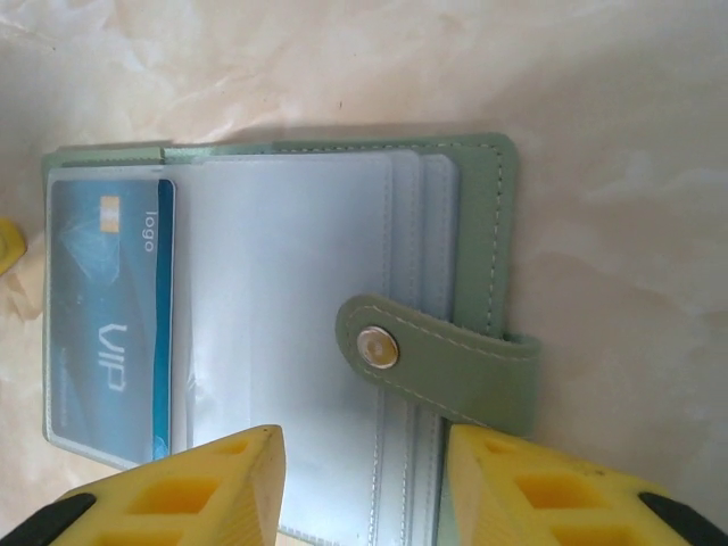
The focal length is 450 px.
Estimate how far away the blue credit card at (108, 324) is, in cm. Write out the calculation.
Physical span ≈ 8.9 cm
Endpoints: (106, 453), (111, 180)
Span in pixels = √((111 − 106)² + (453 − 180)²) = 273 px
Distance from the camera = focal length × physical span / span in pixels = 450 × 8.9 / 273 = 14.7 cm
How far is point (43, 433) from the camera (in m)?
0.166
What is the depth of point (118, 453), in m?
0.144
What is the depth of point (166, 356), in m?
0.131
